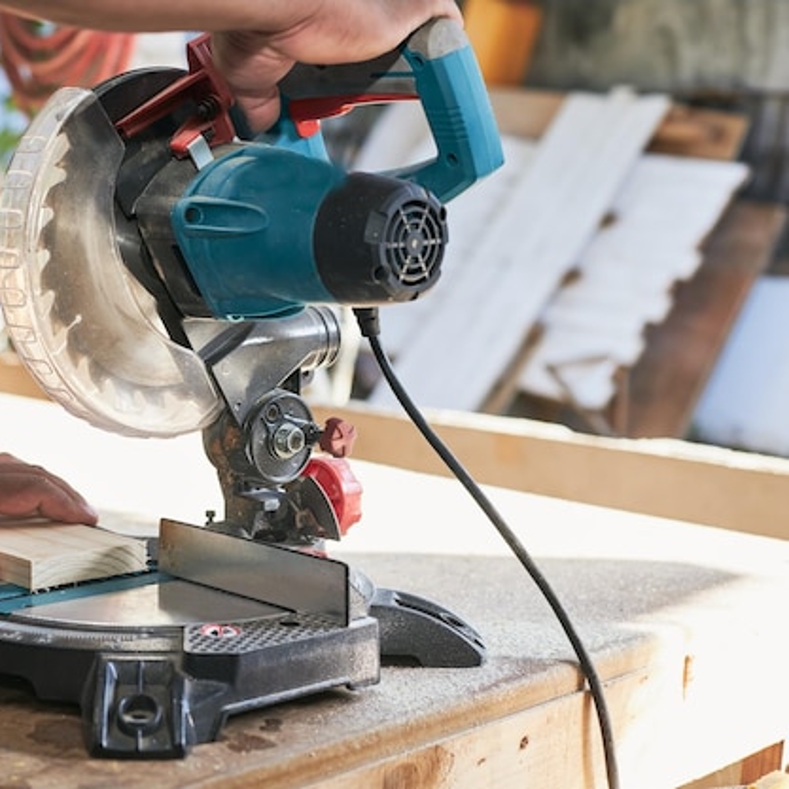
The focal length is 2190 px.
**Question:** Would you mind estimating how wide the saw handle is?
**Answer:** I'd estimate 11 centimetres.

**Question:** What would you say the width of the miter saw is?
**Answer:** It measures about 50 centimetres.

